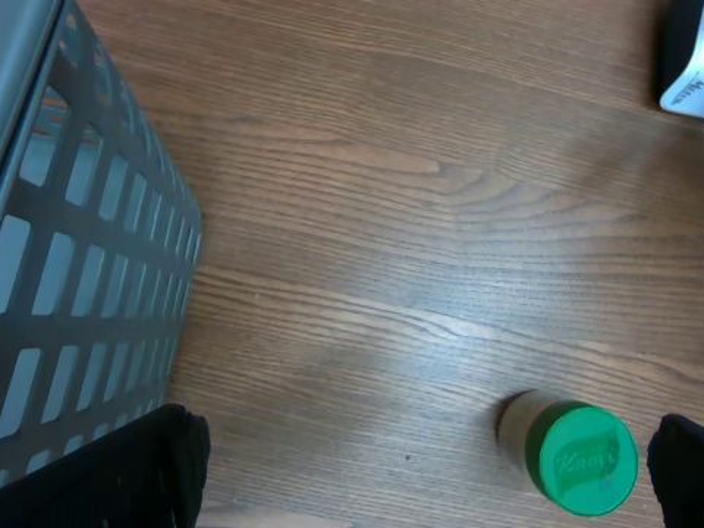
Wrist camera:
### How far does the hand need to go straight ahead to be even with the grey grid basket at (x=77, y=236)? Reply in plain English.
The gripper's remaining advance to be level with the grey grid basket at (x=77, y=236) is 7.2 cm.

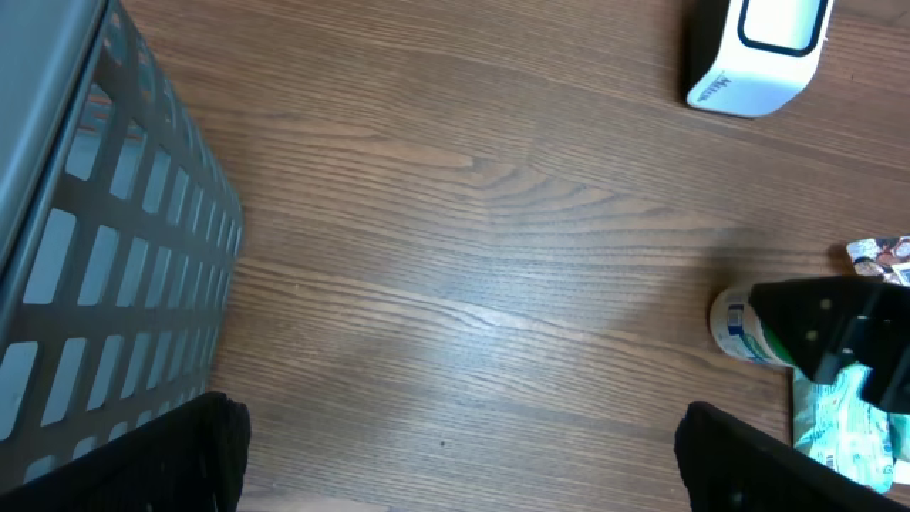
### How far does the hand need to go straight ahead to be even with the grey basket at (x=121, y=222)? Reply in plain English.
The gripper's remaining advance to be level with the grey basket at (x=121, y=222) is 7.3 cm.

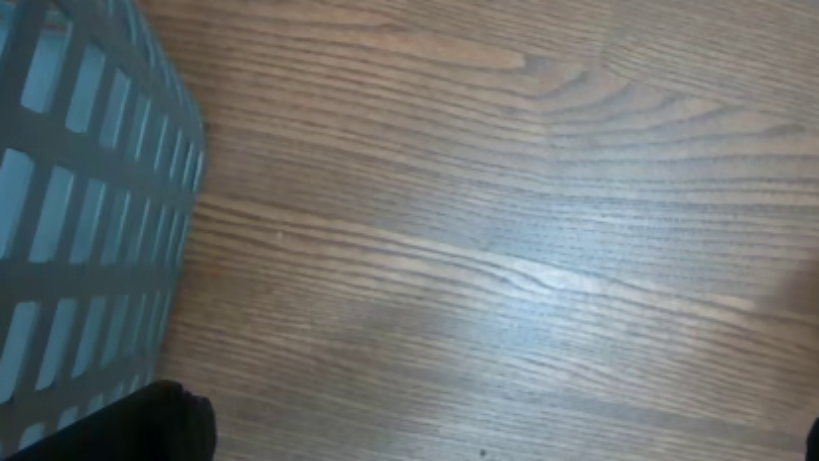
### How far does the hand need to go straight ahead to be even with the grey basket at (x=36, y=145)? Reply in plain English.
The gripper's remaining advance to be level with the grey basket at (x=36, y=145) is 7.3 cm.

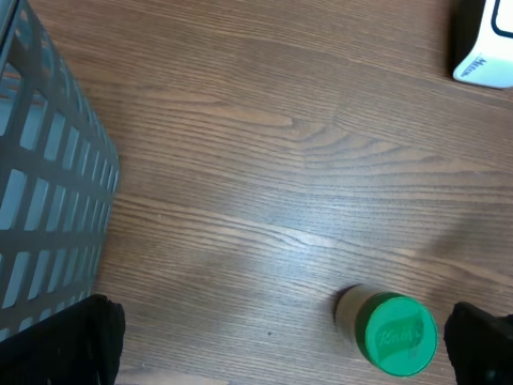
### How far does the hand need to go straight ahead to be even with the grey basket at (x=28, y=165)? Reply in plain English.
The gripper's remaining advance to be level with the grey basket at (x=28, y=165) is 7.3 cm.

